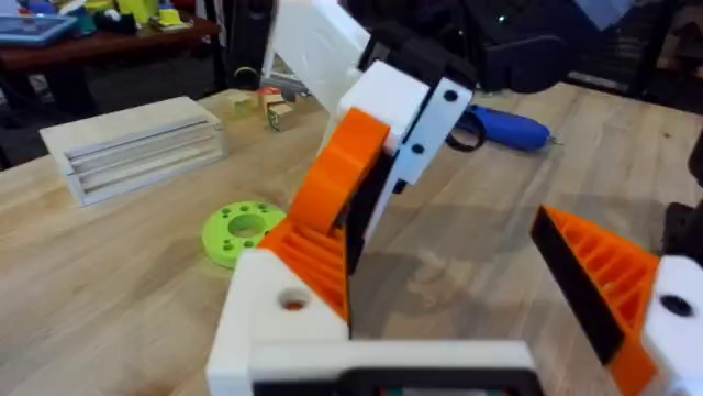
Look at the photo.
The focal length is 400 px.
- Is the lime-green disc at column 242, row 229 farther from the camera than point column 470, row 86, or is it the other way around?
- The lime-green disc at column 242, row 229
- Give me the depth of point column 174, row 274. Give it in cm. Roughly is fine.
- 38 centimetres
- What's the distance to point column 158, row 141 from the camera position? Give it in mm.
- 500 millimetres
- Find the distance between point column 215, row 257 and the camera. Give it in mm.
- 382 millimetres
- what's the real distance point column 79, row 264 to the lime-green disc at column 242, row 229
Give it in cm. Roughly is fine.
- 15 centimetres
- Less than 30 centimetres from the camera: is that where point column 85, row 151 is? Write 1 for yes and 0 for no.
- 0
